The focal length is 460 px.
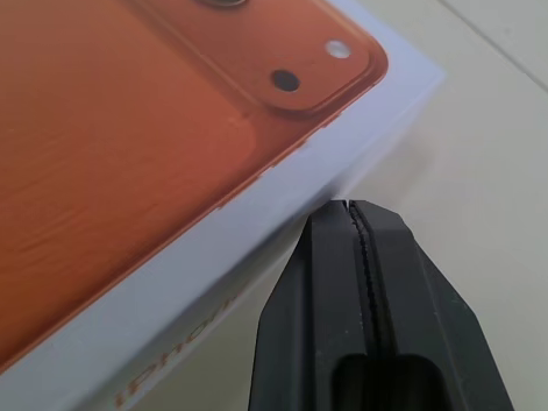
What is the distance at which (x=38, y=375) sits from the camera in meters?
0.06

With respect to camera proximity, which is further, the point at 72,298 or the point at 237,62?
the point at 237,62

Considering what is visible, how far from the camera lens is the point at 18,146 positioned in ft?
0.25

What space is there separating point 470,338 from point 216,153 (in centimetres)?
5.1

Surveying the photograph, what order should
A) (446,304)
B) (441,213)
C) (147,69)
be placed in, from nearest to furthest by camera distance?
(446,304) → (147,69) → (441,213)

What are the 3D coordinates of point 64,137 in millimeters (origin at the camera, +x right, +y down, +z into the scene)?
(-35, -11, 79)

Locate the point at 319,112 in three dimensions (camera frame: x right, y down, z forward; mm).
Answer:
(9, -19, 93)

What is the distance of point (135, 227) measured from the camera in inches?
2.96

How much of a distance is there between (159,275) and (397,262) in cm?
3.7

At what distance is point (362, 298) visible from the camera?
6.7 cm

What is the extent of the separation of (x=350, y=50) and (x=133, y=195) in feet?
0.20

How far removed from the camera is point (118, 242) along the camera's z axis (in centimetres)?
7.4

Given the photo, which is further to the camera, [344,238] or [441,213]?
[441,213]

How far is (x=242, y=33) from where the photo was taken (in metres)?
0.10

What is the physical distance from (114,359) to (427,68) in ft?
0.31

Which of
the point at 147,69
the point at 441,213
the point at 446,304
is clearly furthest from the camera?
the point at 441,213

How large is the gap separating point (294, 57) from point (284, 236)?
0.133 ft

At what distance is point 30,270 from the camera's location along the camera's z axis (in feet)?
0.23

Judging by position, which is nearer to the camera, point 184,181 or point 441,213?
point 184,181

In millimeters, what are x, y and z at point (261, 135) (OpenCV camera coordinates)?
(-2, -13, 88)

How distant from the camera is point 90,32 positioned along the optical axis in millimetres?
91

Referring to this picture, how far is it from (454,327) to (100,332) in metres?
0.05

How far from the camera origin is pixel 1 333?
65 mm
